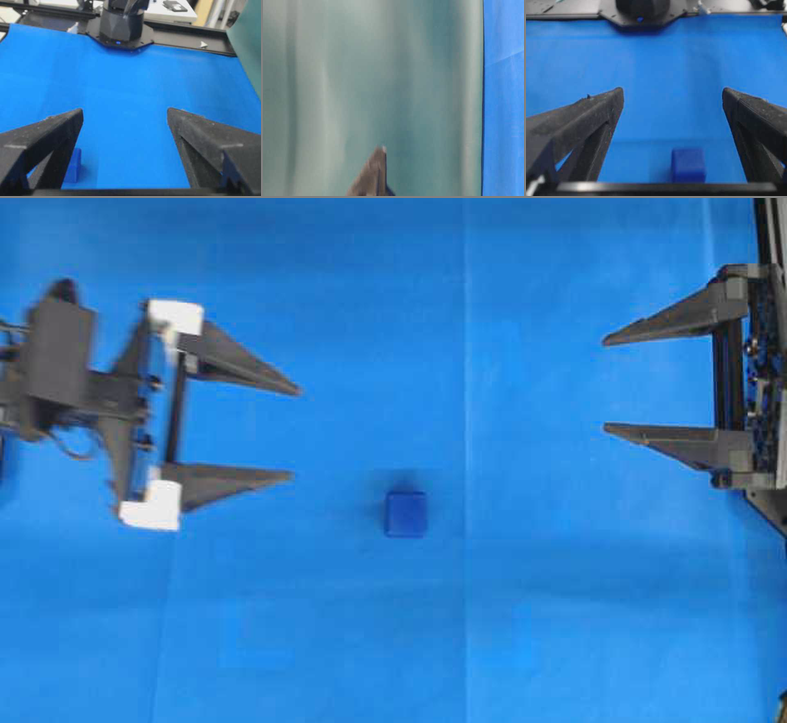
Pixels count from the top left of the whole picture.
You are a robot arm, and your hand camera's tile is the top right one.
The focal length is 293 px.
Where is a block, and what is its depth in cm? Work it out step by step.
Location: (688, 165)
Edges: (670, 165), (704, 165)
Size in pixels = 704 − 670 = 34 px
Physical size ≈ 4.0 cm
Distance from the camera = focal length × physical size ÷ size in pixels = 293 × 4.0 ÷ 34 = 34.5 cm
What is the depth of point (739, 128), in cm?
14.1
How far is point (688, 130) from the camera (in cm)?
44.0
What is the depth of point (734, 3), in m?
0.732
